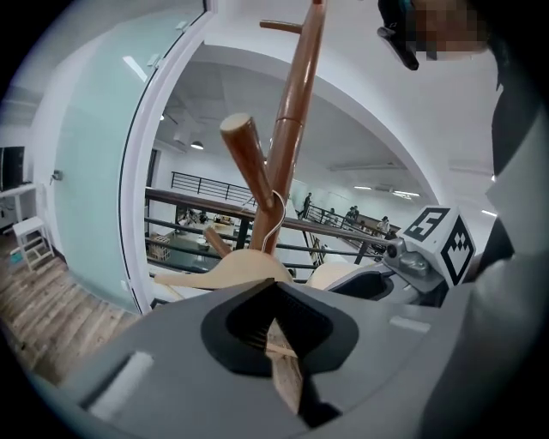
<question>Let me know the depth of the spot at (171, 115). Give it in centimetres. Tell me briefly.</question>
<answer>Roughly 251 centimetres from the viewpoint.</answer>
<question>Estimate the distance that separates the spot at (384, 203) and the spot at (267, 211). Give it in centimetres. Answer in a sentence.</question>
<answer>It's about 789 centimetres.</answer>
<question>Which one is closer up, the spot at (267, 211) or the spot at (184, 159)? Answer in a sentence.</question>
<answer>The spot at (267, 211) is nearer.</answer>
<question>What is the distance between the camera and the spot at (233, 208) (centimetres)? Answer in a sentence.</question>
<answer>The depth is 91 centimetres.</answer>
<question>Which of the spot at (384, 203) and the spot at (173, 117) is at the front, depth-wise? Tell me briefly.</question>
<answer>The spot at (173, 117), I think.</answer>
